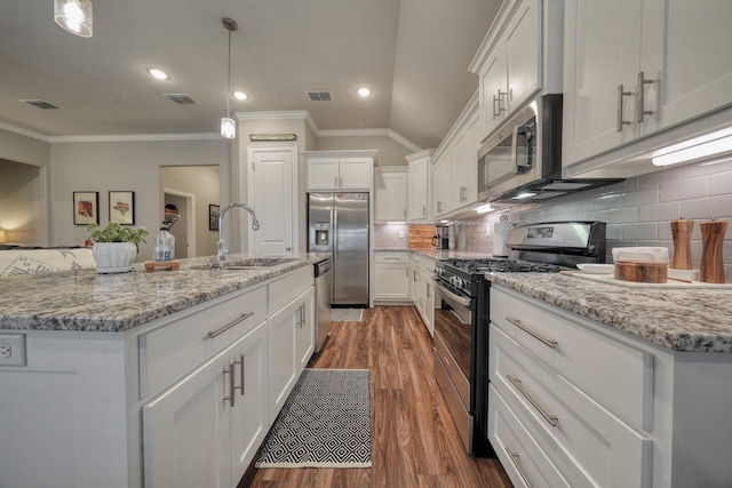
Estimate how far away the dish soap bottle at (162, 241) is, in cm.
144.6
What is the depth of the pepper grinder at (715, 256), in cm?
92.8
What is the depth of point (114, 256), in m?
1.24
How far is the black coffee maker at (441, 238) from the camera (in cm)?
440.2
